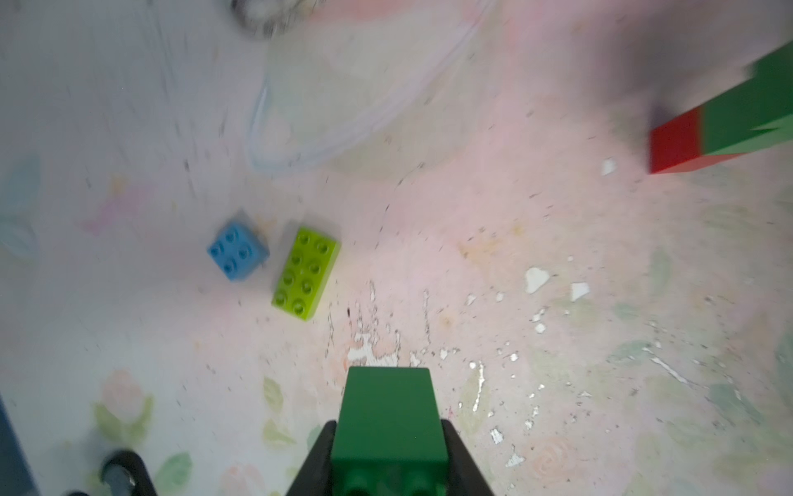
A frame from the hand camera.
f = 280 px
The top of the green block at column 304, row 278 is 21 mm above the table.
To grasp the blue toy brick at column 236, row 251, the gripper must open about 36 mm.
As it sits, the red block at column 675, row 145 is 29 mm tall.
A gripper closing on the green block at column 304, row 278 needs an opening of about 35 mm.
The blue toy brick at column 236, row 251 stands 17 mm high.
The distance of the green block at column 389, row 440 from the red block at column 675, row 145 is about 267 mm.
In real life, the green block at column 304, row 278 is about 62 mm long.
